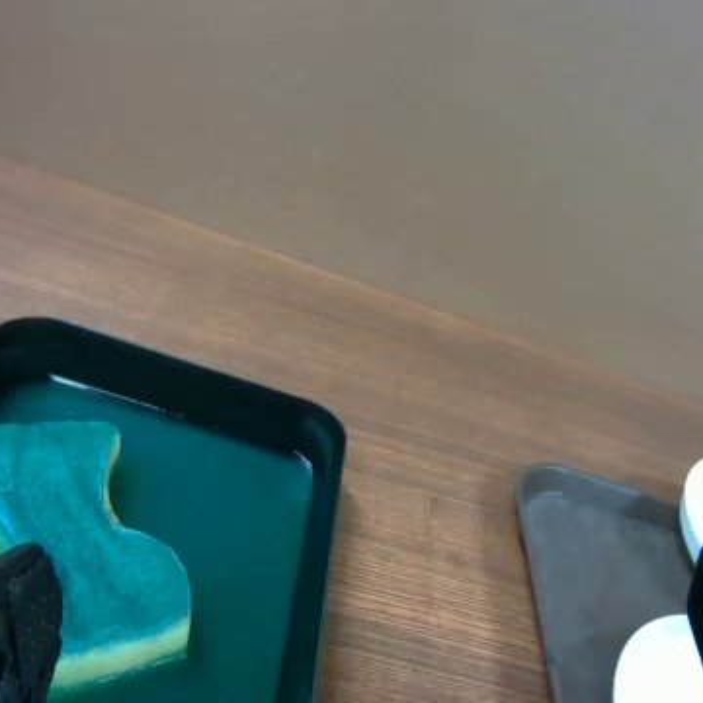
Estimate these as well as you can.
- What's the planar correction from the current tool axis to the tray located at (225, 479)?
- Aligning the claw with the tray located at (225, 479) in the gripper's frame takes 3.1 in to the left and 5.2 in down.
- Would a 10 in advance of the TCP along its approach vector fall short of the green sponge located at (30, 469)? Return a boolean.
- false
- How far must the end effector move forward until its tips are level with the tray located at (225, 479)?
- Approx. 7.8 in.
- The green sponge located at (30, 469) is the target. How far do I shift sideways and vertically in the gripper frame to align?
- Shift 5.5 in to the left and 3.3 in down.
